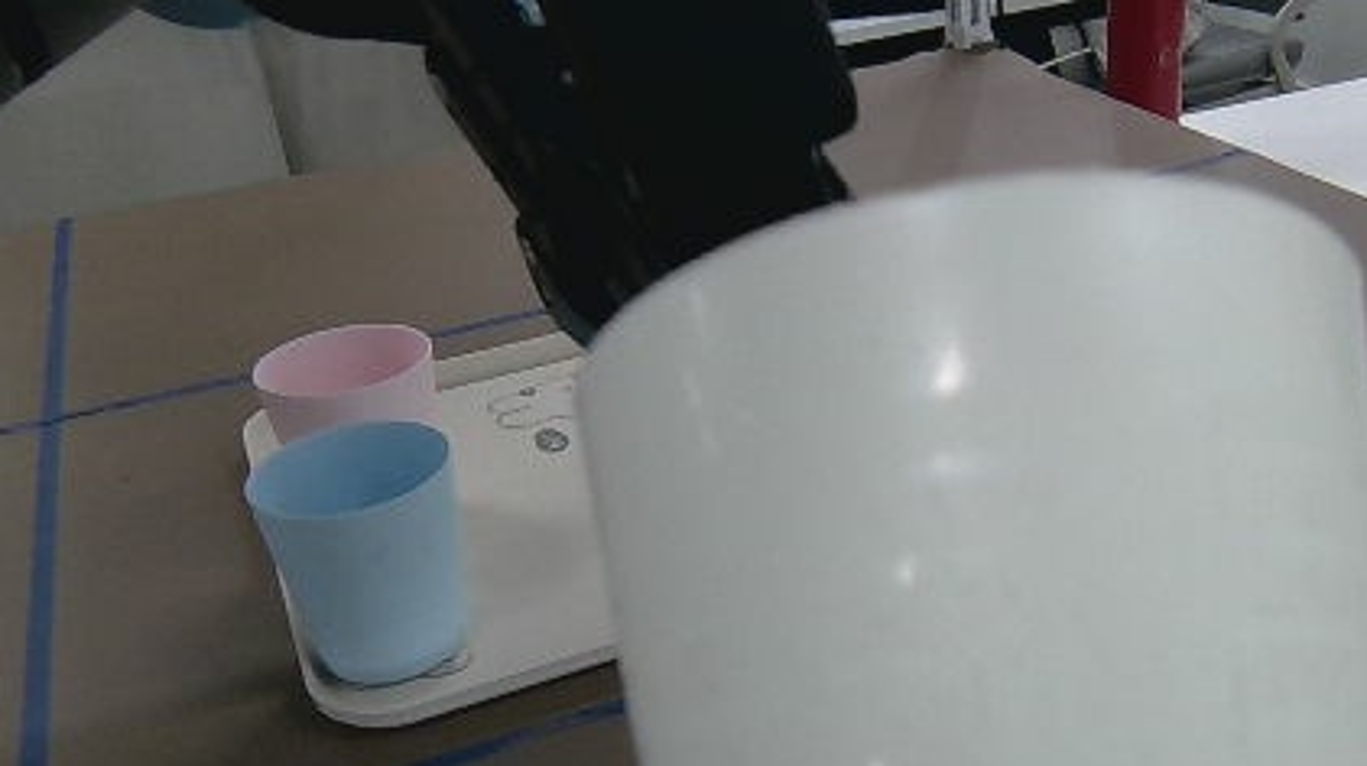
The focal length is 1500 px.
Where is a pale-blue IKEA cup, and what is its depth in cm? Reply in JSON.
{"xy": [368, 572], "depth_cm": 56.2}
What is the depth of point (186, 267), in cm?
104.1
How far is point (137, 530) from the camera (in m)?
0.72
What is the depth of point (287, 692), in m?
0.59
